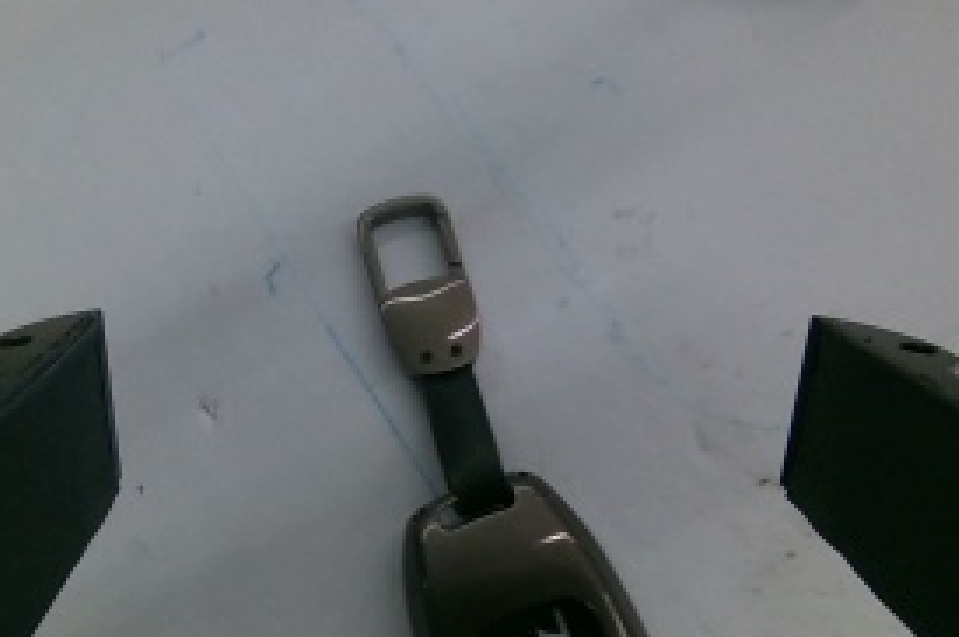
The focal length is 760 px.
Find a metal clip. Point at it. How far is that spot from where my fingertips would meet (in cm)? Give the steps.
Where the fingertips would meet: at (443, 351), depth ≈ 11.2 cm
Metal clip: at (428, 309), depth ≈ 16.2 cm
Ahead = object depth - fingertip depth = 16.2 - 11.2 = 5.0 cm
Right of the fingertips ≈ 0.2 cm
Down from the fingertips ≈ -0.6 cm
Distance = √(ahead² + right² + down²) = √(5.0² + 0.2² + (-0.6)²) = 5.0 cm
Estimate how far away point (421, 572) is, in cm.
13.9
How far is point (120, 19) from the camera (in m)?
0.199
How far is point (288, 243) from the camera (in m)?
0.176
